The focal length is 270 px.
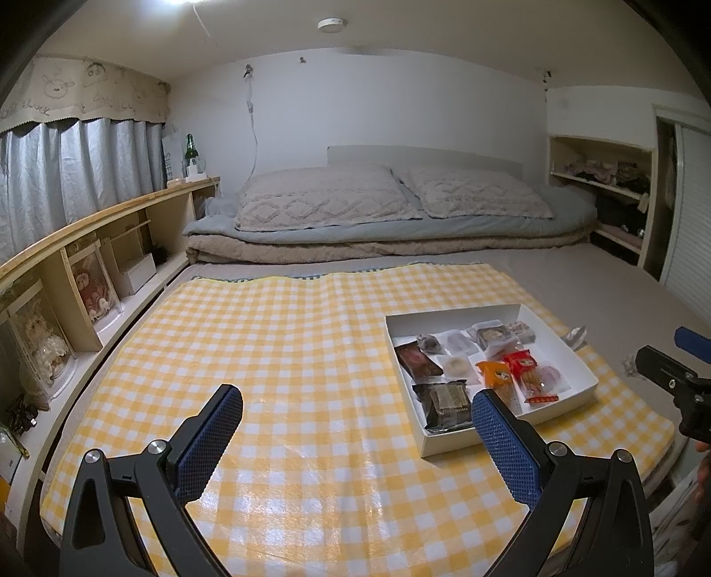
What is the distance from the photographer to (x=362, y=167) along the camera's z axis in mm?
1197

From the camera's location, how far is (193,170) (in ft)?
3.09

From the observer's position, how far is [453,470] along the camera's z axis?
0.989ft

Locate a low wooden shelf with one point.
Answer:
(88, 331)

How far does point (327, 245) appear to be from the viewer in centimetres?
96.0

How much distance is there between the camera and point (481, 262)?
873 mm

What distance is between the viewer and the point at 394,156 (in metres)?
1.25

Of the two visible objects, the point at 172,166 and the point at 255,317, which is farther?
the point at 172,166

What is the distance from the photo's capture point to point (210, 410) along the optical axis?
0.08 meters

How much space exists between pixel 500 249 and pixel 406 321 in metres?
0.74

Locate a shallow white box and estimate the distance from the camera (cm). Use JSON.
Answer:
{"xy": [564, 368], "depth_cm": 42.8}

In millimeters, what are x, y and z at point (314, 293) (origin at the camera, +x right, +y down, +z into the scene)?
(-103, -44, 710)

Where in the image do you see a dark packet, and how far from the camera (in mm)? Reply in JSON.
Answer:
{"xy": [446, 401], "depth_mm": 364}

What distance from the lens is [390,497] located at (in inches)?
11.00

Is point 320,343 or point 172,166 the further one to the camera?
point 172,166

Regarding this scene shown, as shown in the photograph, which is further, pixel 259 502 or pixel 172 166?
pixel 172 166

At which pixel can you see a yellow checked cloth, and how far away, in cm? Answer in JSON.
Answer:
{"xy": [288, 337], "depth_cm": 56.1}

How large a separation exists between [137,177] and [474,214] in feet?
4.68

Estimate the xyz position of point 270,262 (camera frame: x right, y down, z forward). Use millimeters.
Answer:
(-290, -164, 932)

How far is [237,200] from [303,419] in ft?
3.32

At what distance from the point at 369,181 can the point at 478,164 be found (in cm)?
72.2
